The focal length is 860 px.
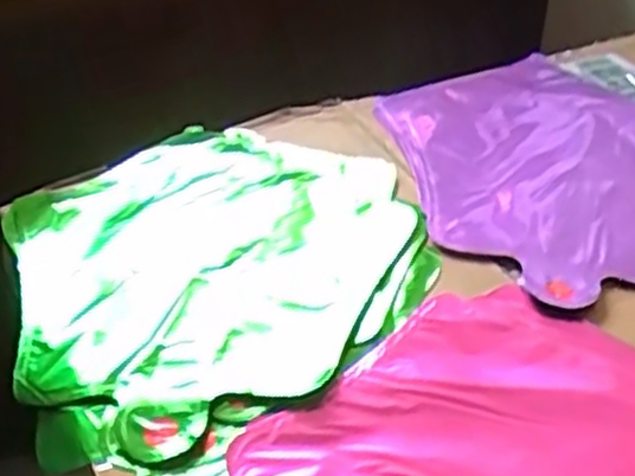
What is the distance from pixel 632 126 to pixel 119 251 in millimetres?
394

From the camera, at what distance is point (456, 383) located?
44.2 centimetres

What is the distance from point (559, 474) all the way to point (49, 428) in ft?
0.813

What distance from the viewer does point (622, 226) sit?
544 millimetres

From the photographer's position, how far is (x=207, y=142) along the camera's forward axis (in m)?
0.630

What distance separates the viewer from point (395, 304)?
19.29 inches

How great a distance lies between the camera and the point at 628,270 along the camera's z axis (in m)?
0.510

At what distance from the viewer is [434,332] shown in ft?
1.532

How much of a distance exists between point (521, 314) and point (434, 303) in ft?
0.161

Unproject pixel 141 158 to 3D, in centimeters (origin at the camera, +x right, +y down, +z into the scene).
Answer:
(-12.6, -5.8, 62.1)

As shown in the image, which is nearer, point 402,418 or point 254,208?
point 402,418

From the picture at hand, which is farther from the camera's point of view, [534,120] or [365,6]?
[365,6]

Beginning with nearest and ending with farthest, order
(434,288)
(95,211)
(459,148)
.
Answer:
(434,288)
(95,211)
(459,148)

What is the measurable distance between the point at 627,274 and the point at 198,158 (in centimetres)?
30.1

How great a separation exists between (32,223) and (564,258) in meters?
0.330

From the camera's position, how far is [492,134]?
63.8 centimetres

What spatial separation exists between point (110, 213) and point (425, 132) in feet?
0.793

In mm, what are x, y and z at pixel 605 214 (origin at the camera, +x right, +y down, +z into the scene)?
(187, -15, 553)

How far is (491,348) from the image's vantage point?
0.458 meters

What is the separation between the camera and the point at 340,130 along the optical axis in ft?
2.133

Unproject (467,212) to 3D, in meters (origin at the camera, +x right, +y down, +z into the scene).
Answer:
(0.097, -0.016, 0.552)

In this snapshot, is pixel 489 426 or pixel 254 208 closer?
pixel 489 426

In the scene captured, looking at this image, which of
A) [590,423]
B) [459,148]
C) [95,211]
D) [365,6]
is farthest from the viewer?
[365,6]
